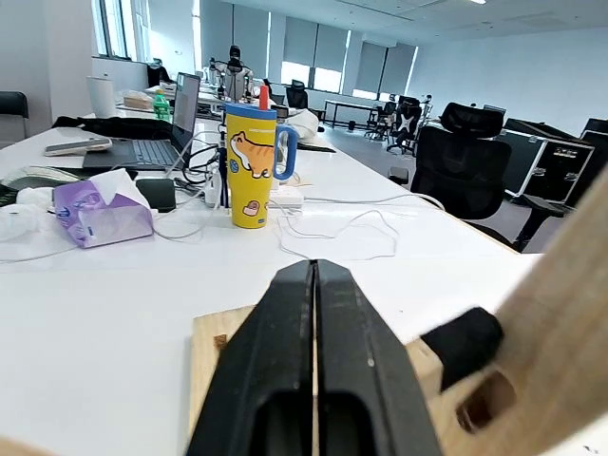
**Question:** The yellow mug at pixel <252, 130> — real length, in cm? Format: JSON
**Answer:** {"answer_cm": 20.6}

